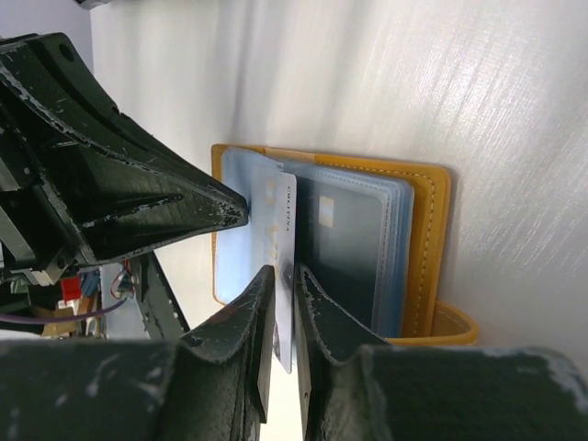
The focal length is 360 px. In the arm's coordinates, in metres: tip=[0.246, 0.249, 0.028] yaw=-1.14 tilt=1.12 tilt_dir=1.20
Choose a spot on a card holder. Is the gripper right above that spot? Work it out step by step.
Card holder: pixel (432, 322)
Where the gripper would land: (294, 270)
Gap right in the image ≈ 0.057 m
Gap up in the image ≈ -0.004 m
Image right, in the arm's axes = (cos(yaw), sin(yaw)) = (cos(-1.14), sin(-1.14)) = (0.418, -0.909)
Image up, in the arm's axes = (-sin(yaw), cos(yaw)) = (0.909, 0.418)
Move = gap right × image right + gap up × image up = 0.057 × (0.418, -0.909) + (-0.004) × (0.909, 0.418) = (0.020, -0.053) m
Target = tip + move = (0.246, 0.249) + (0.020, -0.053) = (0.266, 0.196) m
Distance to move = √(0.020² + (-0.053)²) = 0.057 m
Lined up (within 0.02 m)? 0.057 ≥ 0.02, so no
